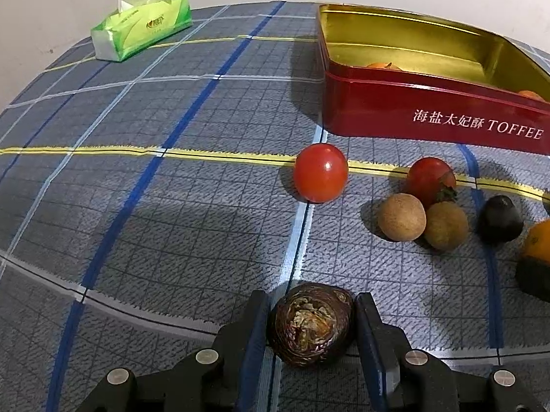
If the camera had to face away from the green tissue pack, which way would it rotate, right or left?
right

Should I tell a person facing the camera to turn to their right from the green tissue pack to find the dark brown shrivelled fruit near (311,325)?
no

If a gradient fades the image to black at its top edge, which of the green tissue pack or the dark brown shrivelled fruit near (311,325) would be dimmed more?
the green tissue pack

Suppose a radar at the camera lens pinged once. Would the echo off the green tissue pack arrive after the echo off the dark brown shrivelled fruit near (311,325)?
yes

If the gripper always grabs whichever remaining object is closest to the camera, would it grab the green tissue pack later than the dark brown shrivelled fruit near (311,325)?
yes

To make the red tomato near (321,173)'s bounding box enclose the dark plum-like fruit near (500,217) as well, do you extend it on the left or right side?
right

